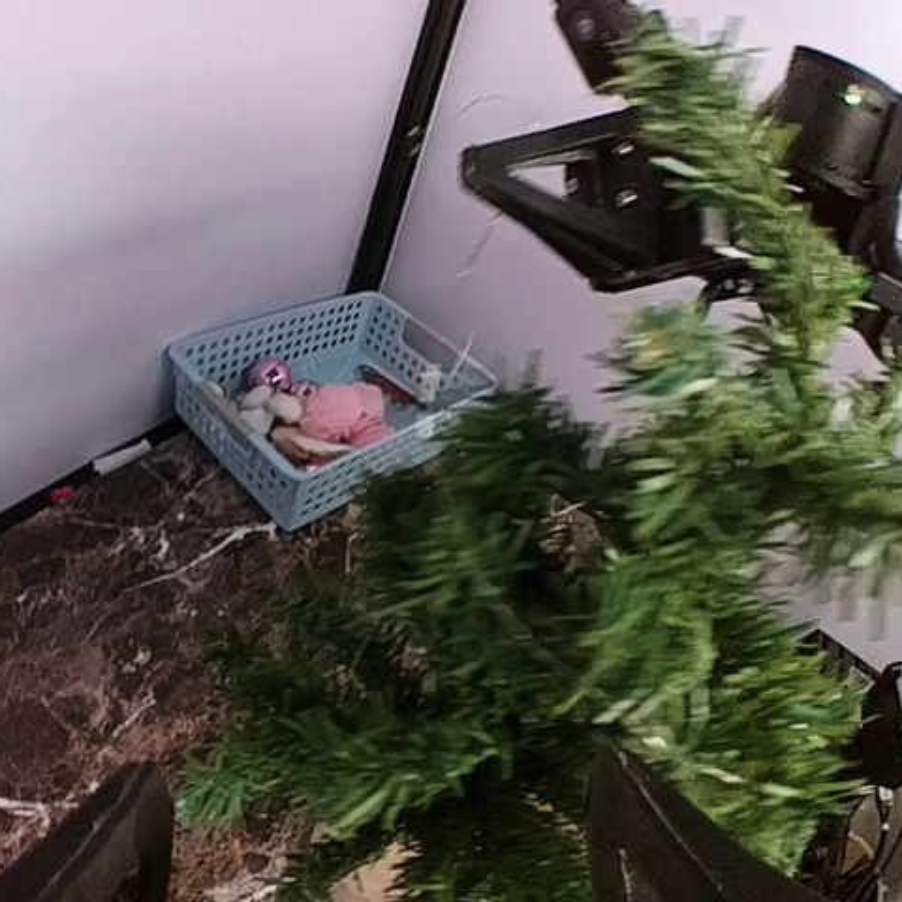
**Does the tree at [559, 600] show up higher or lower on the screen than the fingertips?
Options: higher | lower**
higher

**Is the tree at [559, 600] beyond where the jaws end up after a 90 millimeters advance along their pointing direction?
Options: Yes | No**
No

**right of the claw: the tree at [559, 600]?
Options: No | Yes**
Yes

